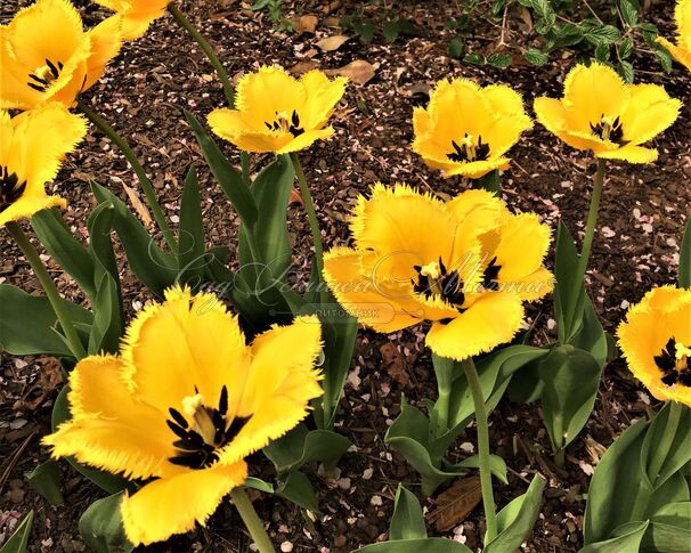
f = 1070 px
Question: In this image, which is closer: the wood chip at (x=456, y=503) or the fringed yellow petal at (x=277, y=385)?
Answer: the fringed yellow petal

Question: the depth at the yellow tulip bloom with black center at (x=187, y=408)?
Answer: about 42 cm

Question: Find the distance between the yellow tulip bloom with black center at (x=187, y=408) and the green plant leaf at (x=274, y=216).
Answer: about 25 cm

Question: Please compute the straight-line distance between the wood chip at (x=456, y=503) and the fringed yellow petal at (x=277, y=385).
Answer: about 25 cm

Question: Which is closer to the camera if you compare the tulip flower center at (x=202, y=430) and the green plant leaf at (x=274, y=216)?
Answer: the tulip flower center

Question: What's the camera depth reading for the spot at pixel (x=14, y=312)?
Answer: about 62 cm

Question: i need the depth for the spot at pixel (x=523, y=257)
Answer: about 49 cm

